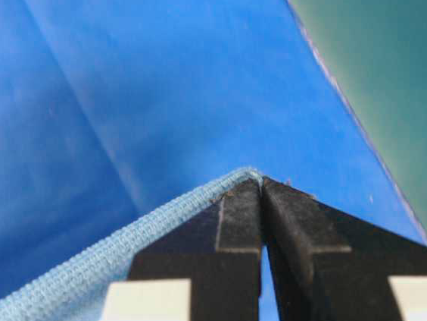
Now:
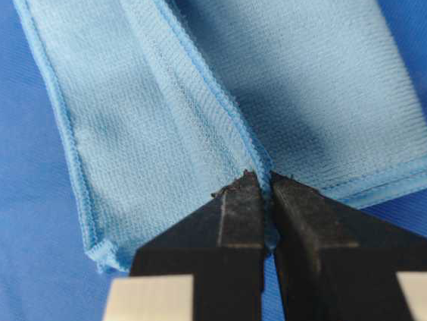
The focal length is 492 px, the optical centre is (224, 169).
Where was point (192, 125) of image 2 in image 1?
out of view
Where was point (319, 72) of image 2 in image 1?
out of view
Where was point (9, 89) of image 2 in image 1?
out of view
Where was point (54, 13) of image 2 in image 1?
out of view
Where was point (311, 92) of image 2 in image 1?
out of view
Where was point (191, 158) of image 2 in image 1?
out of view
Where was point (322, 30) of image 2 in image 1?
out of view
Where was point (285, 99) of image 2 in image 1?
out of view
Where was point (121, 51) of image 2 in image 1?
out of view
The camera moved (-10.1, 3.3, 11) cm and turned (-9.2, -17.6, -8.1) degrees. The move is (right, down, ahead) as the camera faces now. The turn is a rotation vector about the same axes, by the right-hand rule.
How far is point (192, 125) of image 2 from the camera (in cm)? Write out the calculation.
In image 1: out of view, so can't triangulate
Depth by eye: about 18.3 cm
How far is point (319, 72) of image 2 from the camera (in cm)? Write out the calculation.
In image 1: out of view, so can't triangulate
Depth by eye: about 18.9 cm
